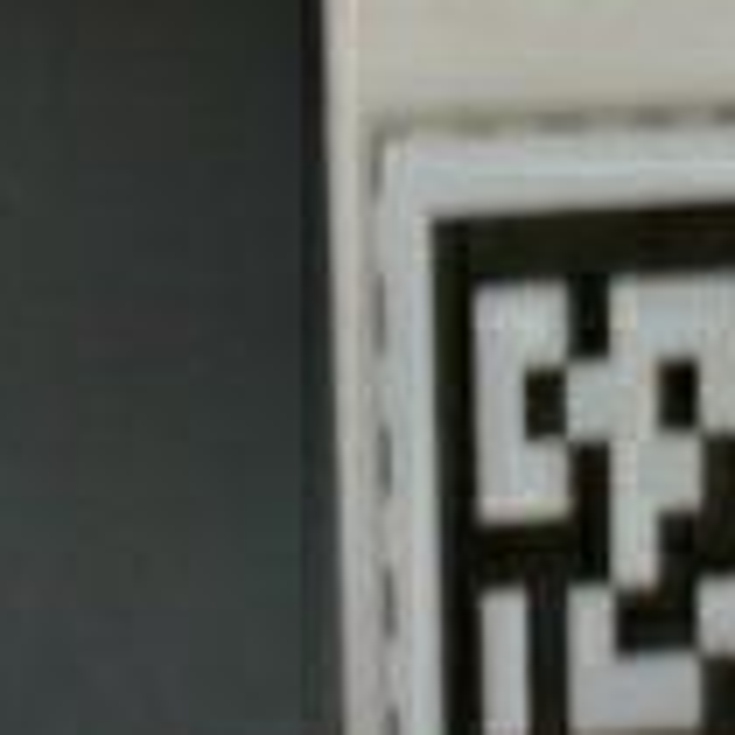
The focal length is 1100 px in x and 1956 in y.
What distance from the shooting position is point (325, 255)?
12.3 cm

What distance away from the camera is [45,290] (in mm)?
129

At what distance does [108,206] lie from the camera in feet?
0.413

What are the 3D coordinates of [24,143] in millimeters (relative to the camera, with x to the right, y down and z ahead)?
(-36, -14, 126)

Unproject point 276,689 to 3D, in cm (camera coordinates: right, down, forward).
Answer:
(-1.0, 2.1, 13.3)

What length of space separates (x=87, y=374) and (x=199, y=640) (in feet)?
0.070

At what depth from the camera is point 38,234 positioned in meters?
0.128

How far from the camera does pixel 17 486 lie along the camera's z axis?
133 mm

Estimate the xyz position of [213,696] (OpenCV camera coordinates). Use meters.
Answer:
(-0.017, 0.021, 0.134)

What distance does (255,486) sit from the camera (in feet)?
0.423

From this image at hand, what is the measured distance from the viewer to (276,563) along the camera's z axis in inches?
5.12

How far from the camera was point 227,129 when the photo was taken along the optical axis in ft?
0.401

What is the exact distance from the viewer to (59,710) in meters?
0.137
